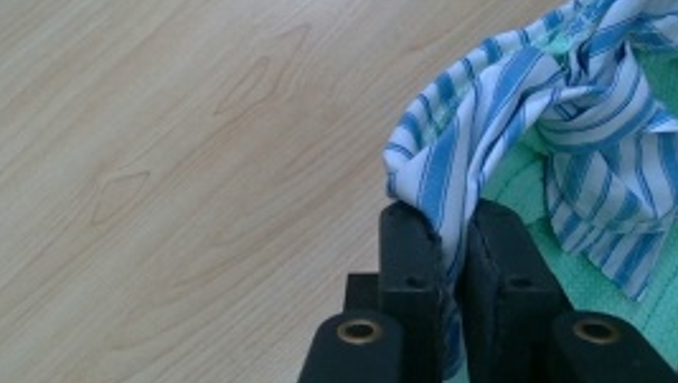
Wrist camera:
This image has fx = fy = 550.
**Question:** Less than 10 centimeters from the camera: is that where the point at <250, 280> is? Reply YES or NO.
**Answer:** NO.

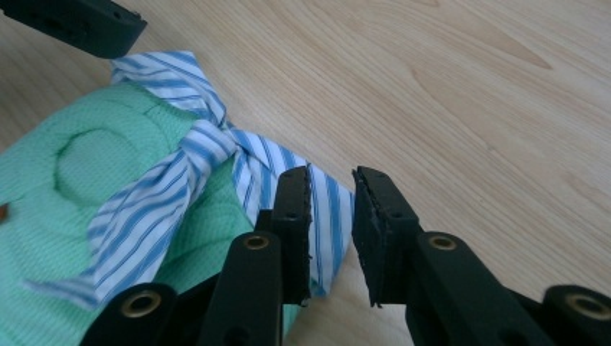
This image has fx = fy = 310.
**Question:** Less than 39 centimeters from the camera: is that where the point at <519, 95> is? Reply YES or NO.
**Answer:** YES.

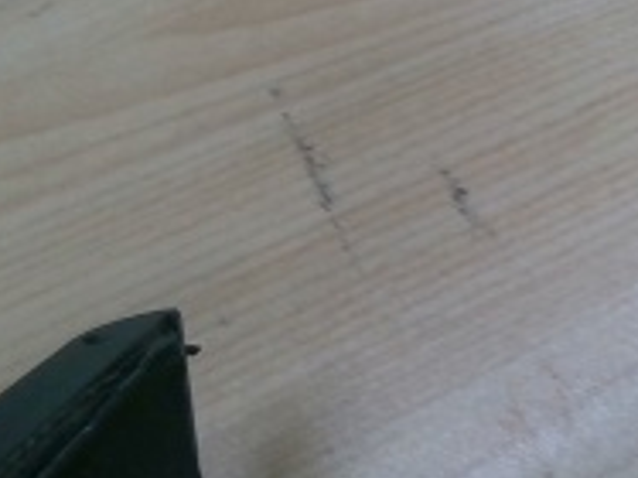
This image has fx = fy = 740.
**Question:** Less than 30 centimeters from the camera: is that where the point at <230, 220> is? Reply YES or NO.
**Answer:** YES.

